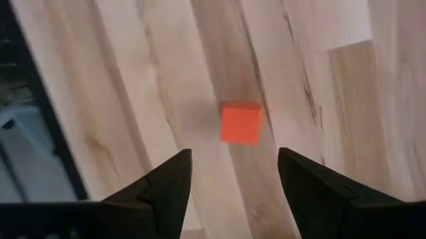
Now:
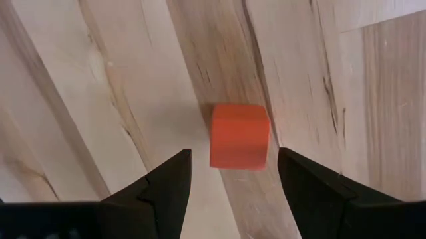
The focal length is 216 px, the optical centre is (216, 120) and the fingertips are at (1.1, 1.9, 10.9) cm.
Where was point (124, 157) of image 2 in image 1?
[163, 137]
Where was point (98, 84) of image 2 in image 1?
[151, 85]
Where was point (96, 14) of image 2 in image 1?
[155, 42]
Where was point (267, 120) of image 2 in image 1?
[263, 113]
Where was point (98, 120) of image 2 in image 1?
[148, 110]
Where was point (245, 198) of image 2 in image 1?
[247, 173]
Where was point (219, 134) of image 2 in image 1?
[227, 120]
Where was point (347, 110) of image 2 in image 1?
[322, 108]
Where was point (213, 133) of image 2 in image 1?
[223, 119]
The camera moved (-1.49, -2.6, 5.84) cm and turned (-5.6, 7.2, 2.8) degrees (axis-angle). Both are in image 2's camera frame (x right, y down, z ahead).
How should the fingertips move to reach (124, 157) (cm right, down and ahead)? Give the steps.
Same point in image 1: (163, 137)
Lens distortion: small
With the camera's turn undone = (163, 137) rotated by (5.6, -7.2, -2.8) degrees = (134, 119)
Parallax in y = 119 - 157 = -38 px
Pixels from centre = 119 - 120 = -1 px
Depth = (focal length * move down - pixels from centre * move ahead) / parallax = (216 * (-2.6) - (-1) * 5.84) / (-38) = (-561.6 - (-5.84)) / (-38) = -555.76 / (-38) = 14.6 cm
Right of the camera = (x - centre x) * depth / focal length = (124 - 216) * 14.6 / 216 = -6.2 cm
Down from the camera = (y - centre y) * depth / focal length = (157 - 120) * 14.6 / 216 = 2.5 cm
From the fingertips = (right, down, depth) - fingertips = (-6.2, 2.5, 14.6) - (1.1, 1.9, 10.9) = (-7.3, 0.6, 3.7) cm
If I closed now, would that point be between the fingertips? no
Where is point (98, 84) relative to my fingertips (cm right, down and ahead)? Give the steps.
Same point in image 1: (151, 85)
Lens distortion: small
With the camera's turn undone = (151, 85) rotated by (5.6, -7.2, -2.8) degrees = (116, 65)
Parallax in y = 65 - 84 = -19 px
Pixels from centre = 65 - 120 = -55 px
Depth = (focal length * move down - pixels from centre * move ahead) / parallax = (216 * (-2.6) - (-55) * 5.84) / (-19) = (-561.6 - (-321.2)) / (-19) = -240.4 / (-19) = 12.7 cm
Right of the camera ~ -7.1 cm
Down from the camera ~ -2.1 cm
From the fingertips = (right, down, depth) - fingertips = (-7.1, -2.1, 12.7) - (1.1, 1.9, 10.9) = (-8.2, -4.0, 1.8) cm
If I closed now, would that point be between the fingertips? no
